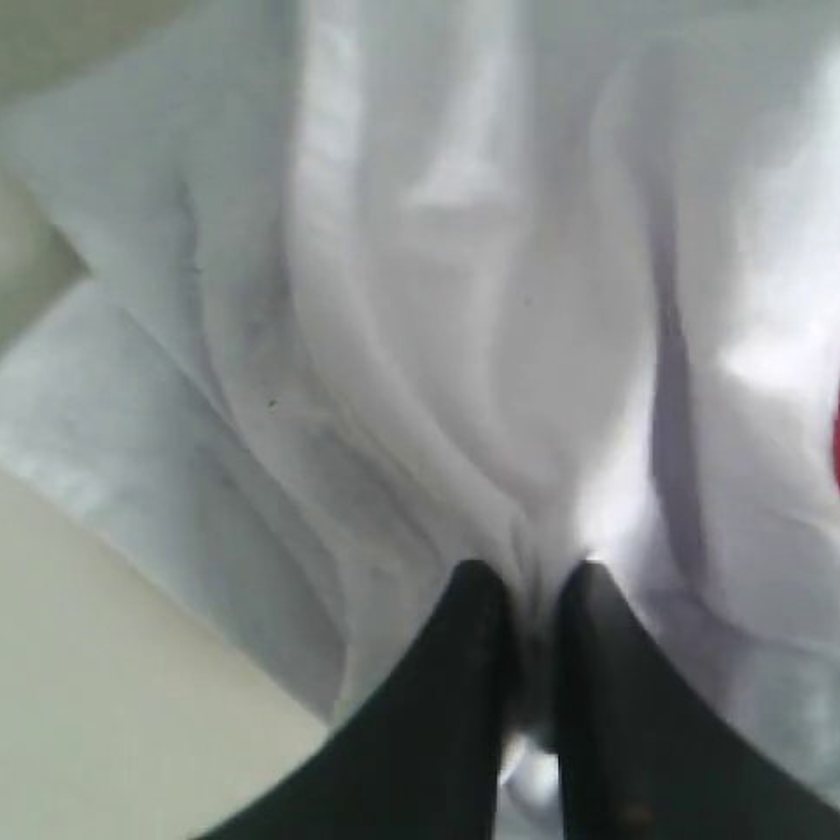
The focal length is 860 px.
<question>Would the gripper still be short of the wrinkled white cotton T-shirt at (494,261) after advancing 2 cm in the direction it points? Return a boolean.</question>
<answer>true</answer>
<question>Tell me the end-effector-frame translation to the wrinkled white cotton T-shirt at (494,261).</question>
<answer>0.5 cm to the left; 4.2 cm up; 3.8 cm forward</answer>
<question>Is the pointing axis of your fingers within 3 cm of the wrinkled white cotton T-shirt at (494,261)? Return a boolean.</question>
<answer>false</answer>
